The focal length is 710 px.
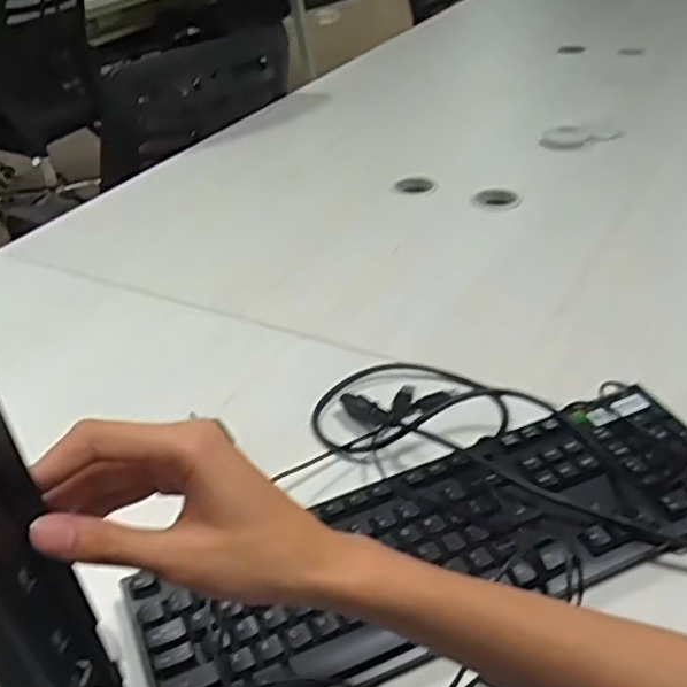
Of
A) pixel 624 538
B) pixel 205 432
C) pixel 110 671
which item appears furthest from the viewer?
pixel 624 538

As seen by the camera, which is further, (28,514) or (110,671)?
(110,671)

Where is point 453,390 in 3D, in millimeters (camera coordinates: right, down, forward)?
(101, 44, 664)

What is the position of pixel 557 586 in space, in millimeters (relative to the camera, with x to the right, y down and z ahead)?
(139, 158, 456)

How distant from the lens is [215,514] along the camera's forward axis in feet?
0.970

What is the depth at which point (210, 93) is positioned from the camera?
127.9 cm

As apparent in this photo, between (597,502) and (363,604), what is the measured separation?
260 mm

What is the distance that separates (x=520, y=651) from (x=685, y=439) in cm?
30.1

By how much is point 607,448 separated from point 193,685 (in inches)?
13.66

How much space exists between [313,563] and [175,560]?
2.32 inches

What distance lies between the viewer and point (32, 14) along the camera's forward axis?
184.9cm

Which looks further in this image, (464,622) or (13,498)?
(464,622)

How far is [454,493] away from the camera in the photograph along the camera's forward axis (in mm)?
520

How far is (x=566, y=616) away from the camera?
13.45 inches

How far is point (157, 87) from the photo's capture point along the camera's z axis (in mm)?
1281

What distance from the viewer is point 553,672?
32.4 centimetres

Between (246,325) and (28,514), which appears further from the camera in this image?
(246,325)

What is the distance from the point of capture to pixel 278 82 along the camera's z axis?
1261mm

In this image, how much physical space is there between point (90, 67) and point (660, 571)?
202.6 cm

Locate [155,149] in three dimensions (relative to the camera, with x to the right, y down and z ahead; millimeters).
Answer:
(-306, -312, 1183)

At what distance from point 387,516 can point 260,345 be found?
1.012 feet

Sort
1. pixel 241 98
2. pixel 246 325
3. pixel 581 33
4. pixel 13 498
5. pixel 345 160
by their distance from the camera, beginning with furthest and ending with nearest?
pixel 581 33
pixel 241 98
pixel 345 160
pixel 246 325
pixel 13 498

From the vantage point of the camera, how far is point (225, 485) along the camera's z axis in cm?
29.7
